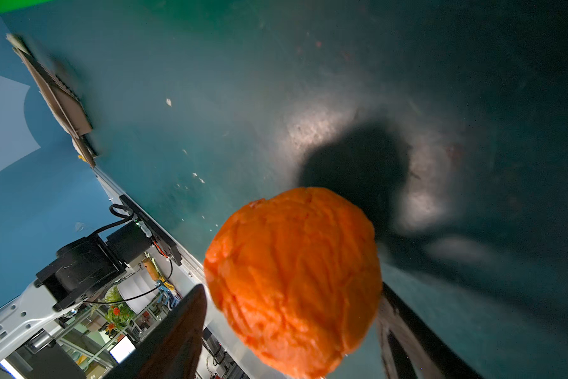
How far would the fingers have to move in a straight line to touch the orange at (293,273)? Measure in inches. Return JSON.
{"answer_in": 1.3}
